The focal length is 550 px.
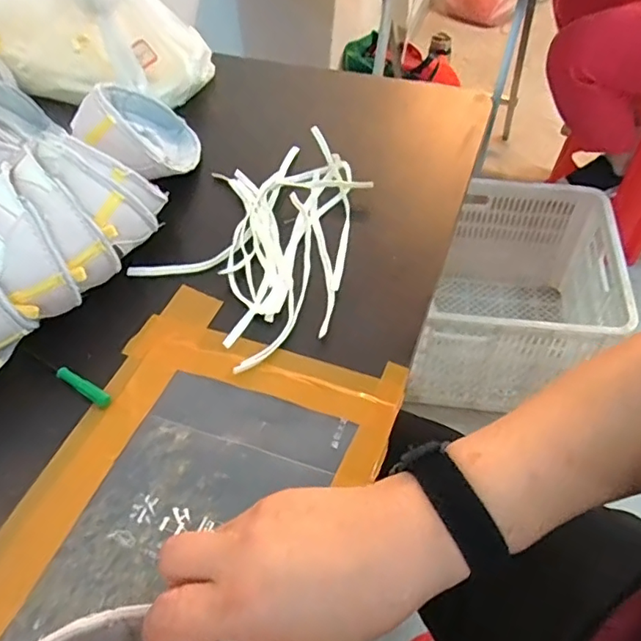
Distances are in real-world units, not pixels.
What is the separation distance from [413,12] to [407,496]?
8.509 feet

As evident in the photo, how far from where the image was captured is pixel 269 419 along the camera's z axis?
37.7 centimetres

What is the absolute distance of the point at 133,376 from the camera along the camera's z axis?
40.7 cm

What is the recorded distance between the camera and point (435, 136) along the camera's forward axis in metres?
0.678

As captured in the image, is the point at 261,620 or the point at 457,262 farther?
the point at 457,262

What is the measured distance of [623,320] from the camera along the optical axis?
993 millimetres

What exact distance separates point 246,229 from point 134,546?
27.0 cm

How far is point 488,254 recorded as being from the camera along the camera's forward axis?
1.421 metres

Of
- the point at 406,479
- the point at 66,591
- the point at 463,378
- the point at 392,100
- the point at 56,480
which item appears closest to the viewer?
the point at 406,479

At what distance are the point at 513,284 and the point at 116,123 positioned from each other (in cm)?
118.6

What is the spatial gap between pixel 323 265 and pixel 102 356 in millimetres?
188

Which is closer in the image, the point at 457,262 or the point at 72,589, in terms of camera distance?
the point at 72,589

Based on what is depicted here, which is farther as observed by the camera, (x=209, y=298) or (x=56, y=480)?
(x=209, y=298)

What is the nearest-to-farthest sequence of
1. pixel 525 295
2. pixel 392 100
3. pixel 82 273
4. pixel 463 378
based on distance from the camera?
pixel 82 273
pixel 392 100
pixel 463 378
pixel 525 295

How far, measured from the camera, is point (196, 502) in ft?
1.116

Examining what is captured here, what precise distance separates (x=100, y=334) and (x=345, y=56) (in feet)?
6.298

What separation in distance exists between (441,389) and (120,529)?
0.980 meters

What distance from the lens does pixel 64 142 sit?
0.438m

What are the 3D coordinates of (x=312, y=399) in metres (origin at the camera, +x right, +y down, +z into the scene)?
(-0.005, 0.056, 0.384)

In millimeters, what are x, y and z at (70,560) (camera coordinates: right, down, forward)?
(-146, 141, 324)

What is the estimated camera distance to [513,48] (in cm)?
158.7

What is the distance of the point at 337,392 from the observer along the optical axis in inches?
15.14

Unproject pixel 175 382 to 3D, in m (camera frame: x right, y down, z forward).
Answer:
(-0.105, 0.046, 0.404)
